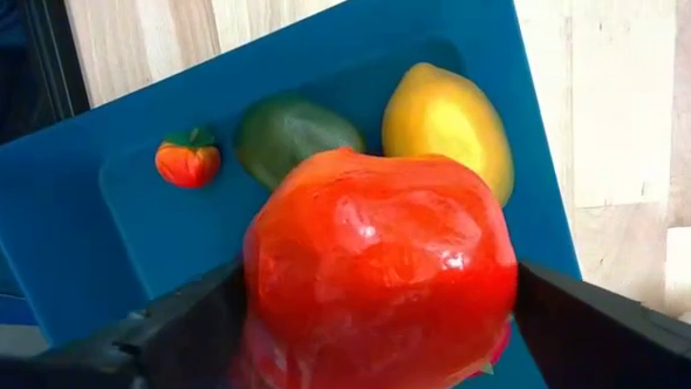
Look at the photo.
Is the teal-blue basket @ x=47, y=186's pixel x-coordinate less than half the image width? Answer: yes
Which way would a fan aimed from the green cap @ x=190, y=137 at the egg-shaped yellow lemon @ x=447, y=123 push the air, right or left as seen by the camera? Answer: right
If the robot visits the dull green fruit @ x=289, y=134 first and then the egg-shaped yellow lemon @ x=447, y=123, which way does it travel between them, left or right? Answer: right
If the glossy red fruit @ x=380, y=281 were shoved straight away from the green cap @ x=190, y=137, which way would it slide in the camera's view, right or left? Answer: right
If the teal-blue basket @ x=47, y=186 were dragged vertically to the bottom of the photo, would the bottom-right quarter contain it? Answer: no
